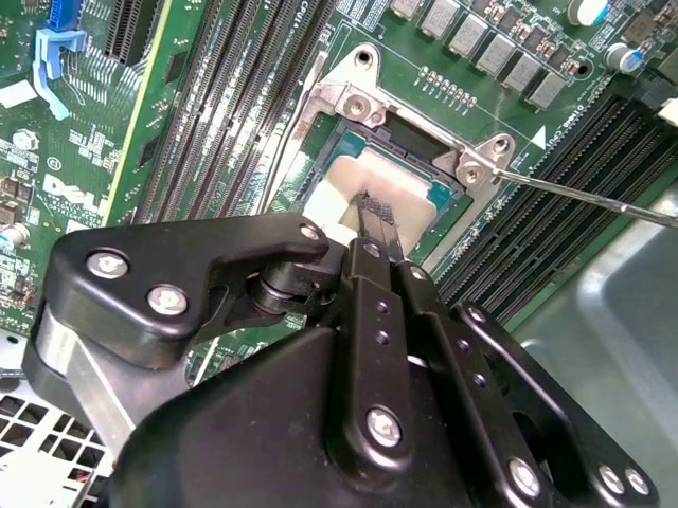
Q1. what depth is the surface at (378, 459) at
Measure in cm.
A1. Maybe 5.8 cm.

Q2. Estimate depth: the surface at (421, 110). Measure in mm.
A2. 140 mm or so.

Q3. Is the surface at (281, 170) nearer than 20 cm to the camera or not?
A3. Yes

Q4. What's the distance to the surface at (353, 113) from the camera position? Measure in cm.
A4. Somewhere near 13.6 cm.

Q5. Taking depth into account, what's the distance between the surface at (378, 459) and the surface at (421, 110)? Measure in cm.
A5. I'd say 11.4 cm.

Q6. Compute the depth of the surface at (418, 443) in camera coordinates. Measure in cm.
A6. Approximately 7.1 cm.

